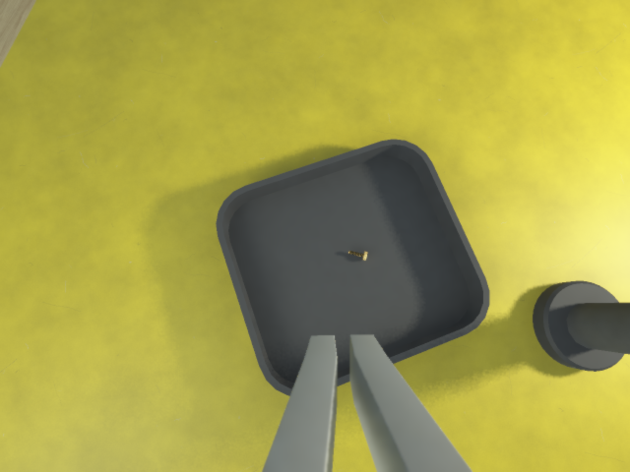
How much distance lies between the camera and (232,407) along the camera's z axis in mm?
342

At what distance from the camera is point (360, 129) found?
0.411m

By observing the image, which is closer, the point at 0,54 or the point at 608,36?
the point at 608,36

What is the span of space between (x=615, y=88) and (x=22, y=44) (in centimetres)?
72.8

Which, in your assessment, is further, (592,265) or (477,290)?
(592,265)

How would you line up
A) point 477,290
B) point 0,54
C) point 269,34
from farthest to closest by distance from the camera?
point 0,54 → point 269,34 → point 477,290

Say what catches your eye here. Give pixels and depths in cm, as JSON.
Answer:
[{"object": "tray", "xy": [338, 288], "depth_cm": 36.8}, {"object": "bolt", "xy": [359, 255], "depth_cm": 37.0}]

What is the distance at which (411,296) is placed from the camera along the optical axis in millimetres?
369

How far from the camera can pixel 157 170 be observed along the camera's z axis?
1.281 ft

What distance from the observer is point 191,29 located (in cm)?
43.1

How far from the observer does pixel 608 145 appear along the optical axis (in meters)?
0.419

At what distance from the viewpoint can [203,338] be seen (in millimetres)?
355

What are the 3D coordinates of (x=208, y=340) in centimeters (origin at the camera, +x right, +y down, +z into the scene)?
(-10.9, 10.7, 35.5)

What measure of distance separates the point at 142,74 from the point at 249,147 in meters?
0.159

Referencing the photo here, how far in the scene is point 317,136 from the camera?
0.407 metres

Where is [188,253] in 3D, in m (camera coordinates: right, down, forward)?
(-0.135, 0.018, 0.372)

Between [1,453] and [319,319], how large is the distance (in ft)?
1.059

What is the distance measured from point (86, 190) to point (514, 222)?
0.478m
